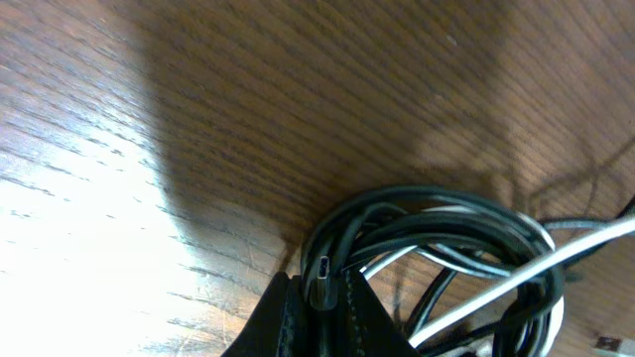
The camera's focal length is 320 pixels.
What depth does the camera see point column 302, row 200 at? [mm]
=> 106 mm.
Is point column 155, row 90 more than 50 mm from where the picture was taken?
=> Yes.
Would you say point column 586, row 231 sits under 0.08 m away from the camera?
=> No.
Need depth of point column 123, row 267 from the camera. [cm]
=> 9.6 cm.
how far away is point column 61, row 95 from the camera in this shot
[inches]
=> 3.0 in.
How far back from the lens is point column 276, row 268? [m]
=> 0.112 m.
